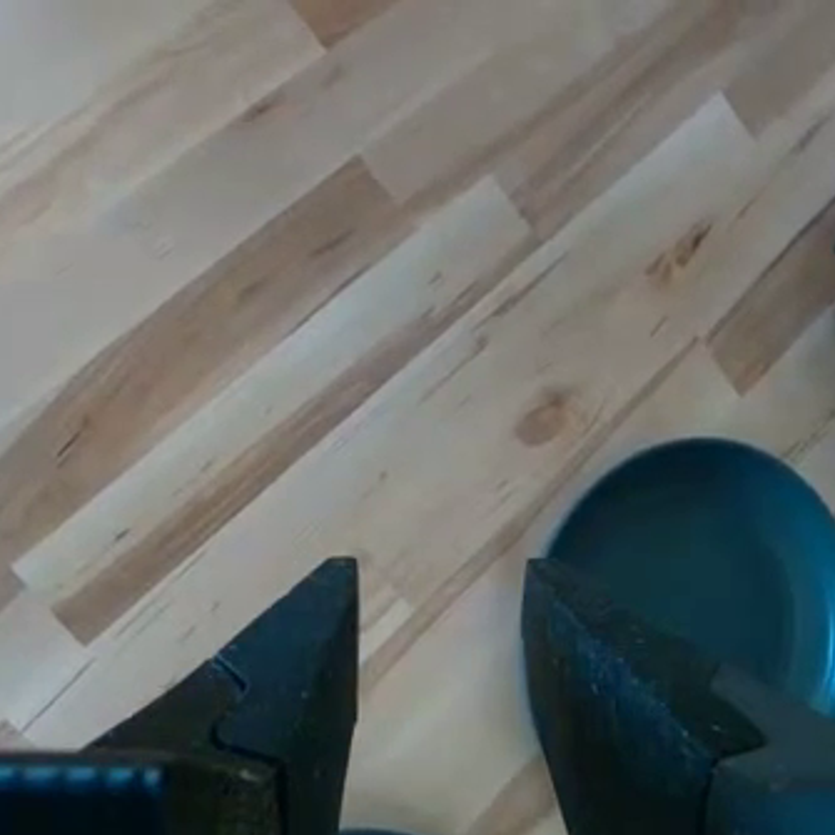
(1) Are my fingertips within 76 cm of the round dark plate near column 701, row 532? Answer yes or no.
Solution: yes
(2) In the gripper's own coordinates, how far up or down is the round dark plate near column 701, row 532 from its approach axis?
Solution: 12.3 cm down
